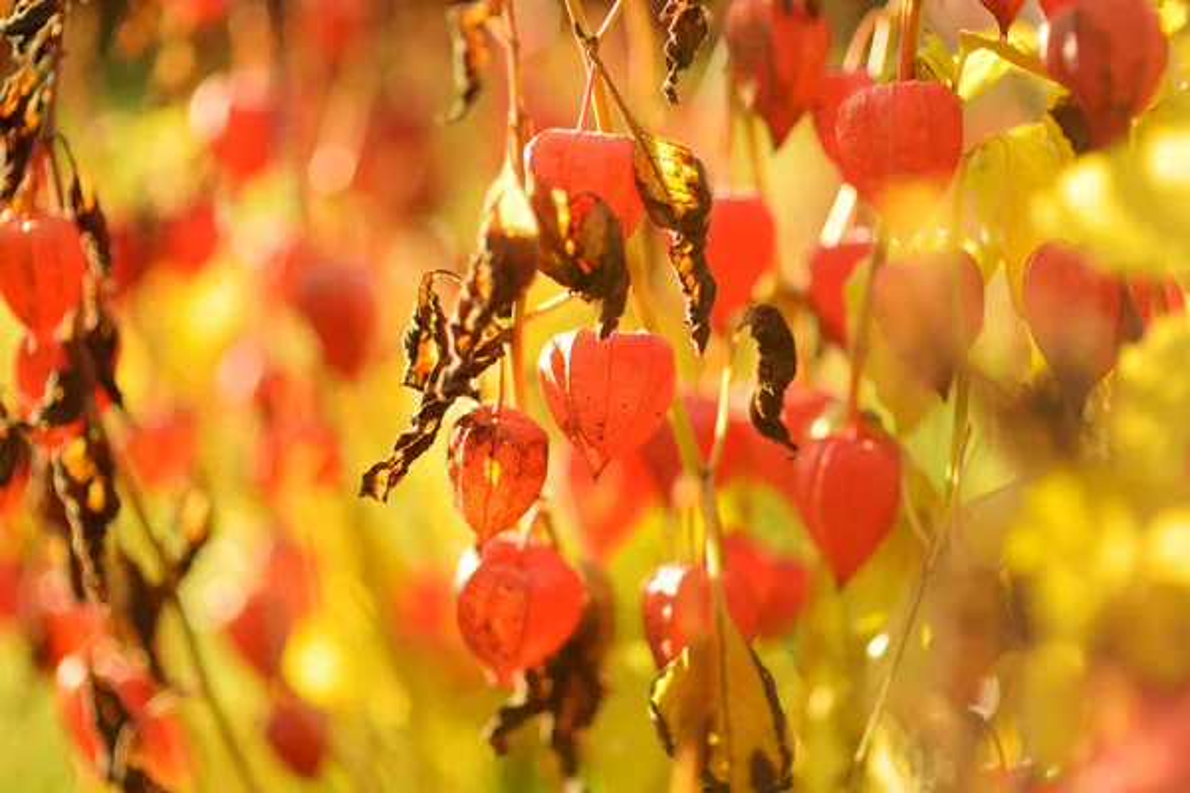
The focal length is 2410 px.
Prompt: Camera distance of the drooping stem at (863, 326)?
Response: Maybe 921 millimetres.

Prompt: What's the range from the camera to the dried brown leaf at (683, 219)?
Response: It's roughly 793 millimetres from the lens.

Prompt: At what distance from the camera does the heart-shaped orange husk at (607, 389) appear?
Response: 817 millimetres.

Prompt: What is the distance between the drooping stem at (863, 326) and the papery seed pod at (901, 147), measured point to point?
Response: 112 millimetres

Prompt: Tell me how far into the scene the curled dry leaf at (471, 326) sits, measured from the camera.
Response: Depth: 735 millimetres.

